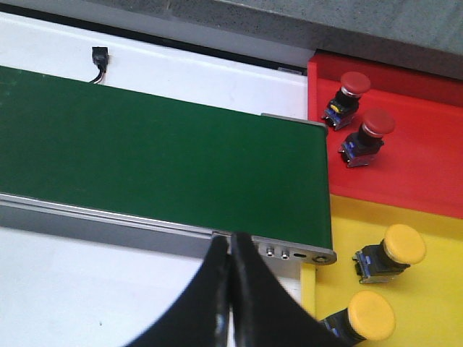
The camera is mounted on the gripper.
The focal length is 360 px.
**Question:** Seen from the wrist camera, if the arm fetches the red button seen at column 356, row 82 and brings it back to the gripper's starting point, is the trip back a move to the left?
[1] yes [2] no
**Answer:** 1

**Question:** Where would the red tray seen at column 415, row 173 land, bottom or top, once the image is given a quarter-turn clockwise?
[1] top [2] bottom
**Answer:** 2

